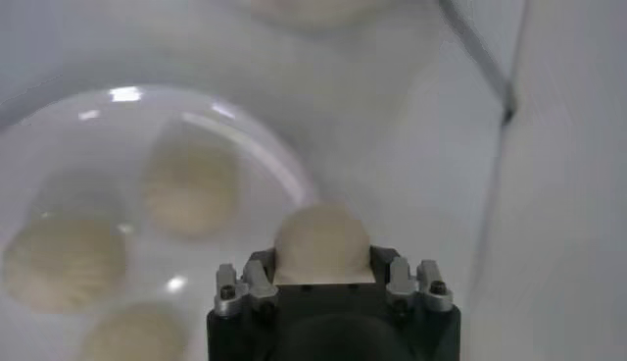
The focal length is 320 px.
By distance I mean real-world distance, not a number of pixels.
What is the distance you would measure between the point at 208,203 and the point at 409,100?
24.8 centimetres

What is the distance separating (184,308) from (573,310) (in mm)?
350

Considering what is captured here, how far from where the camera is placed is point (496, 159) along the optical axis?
39.9cm

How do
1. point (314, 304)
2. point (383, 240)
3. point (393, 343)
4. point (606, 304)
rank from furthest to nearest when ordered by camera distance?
point (383, 240) → point (606, 304) → point (314, 304) → point (393, 343)

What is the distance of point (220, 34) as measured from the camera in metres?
0.320

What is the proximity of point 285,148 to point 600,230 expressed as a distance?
28.7 cm

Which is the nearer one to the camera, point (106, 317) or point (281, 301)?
point (281, 301)

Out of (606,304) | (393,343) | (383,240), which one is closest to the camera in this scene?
(393,343)

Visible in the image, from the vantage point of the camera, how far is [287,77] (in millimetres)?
336

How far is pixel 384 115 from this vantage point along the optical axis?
0.363 meters

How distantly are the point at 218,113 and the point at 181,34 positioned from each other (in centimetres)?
9.2

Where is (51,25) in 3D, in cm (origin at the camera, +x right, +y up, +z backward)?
(-23.4, 14.2, -28.3)

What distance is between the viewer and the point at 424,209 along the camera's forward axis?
0.372 m

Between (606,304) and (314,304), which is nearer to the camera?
(314,304)

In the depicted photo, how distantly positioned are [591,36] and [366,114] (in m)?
0.241

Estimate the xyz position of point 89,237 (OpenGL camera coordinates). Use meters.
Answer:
(-0.198, -0.045, -0.279)

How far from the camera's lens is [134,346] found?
0.282 m

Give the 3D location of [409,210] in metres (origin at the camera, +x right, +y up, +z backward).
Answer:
(0.107, -0.027, -0.368)

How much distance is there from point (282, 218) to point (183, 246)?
0.316ft

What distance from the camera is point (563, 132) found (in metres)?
0.331

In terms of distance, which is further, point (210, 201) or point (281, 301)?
point (210, 201)

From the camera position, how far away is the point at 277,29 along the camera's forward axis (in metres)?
0.335

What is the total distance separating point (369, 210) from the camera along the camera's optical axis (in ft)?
1.165
